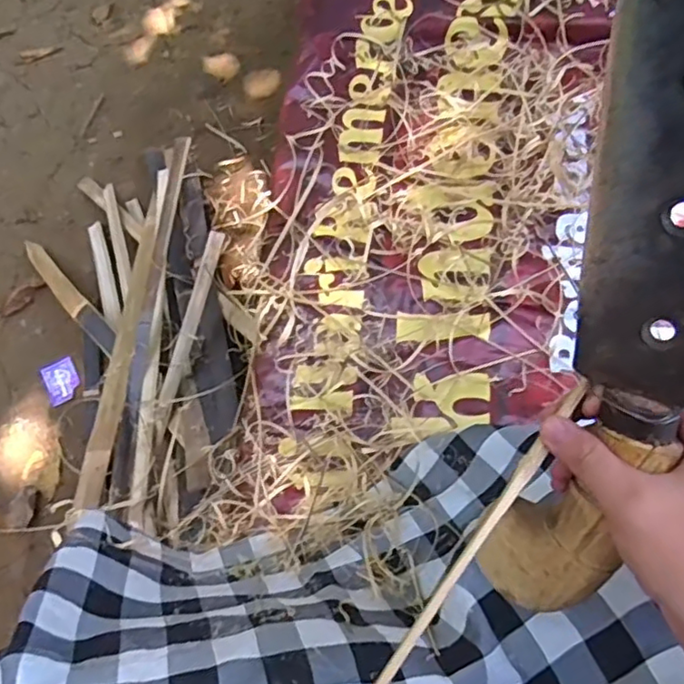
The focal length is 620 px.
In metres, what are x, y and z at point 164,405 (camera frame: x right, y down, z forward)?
(-0.265, 0.096, 0.927)

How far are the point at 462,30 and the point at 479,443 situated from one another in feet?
1.852

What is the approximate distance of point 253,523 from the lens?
0.601 m

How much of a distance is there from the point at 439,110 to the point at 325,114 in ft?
0.480

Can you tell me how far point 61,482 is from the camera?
1.069 metres

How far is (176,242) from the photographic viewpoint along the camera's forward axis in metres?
1.106

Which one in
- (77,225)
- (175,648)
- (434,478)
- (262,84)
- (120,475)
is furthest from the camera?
(262,84)

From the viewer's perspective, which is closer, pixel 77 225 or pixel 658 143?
pixel 658 143

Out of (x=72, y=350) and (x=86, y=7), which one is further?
(x=86, y=7)

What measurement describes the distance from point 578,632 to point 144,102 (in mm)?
1351

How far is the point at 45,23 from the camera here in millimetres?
1474

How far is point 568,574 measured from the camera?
1.122 feet

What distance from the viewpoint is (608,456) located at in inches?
11.49

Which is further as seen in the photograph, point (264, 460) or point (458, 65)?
point (458, 65)

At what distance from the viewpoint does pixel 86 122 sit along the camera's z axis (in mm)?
1356

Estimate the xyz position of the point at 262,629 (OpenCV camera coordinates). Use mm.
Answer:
(-54, 195, 422)

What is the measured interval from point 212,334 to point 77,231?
481 millimetres

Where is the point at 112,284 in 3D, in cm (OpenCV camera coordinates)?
(-42.4, -10.6, 114.4)

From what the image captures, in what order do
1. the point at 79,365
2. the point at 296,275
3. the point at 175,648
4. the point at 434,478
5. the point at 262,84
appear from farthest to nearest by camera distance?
the point at 262,84 > the point at 79,365 > the point at 296,275 > the point at 434,478 > the point at 175,648

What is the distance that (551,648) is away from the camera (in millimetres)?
432

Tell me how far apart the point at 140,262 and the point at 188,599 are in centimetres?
76.7

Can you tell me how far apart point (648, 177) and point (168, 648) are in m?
0.386

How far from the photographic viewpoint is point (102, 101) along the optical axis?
1.381 meters
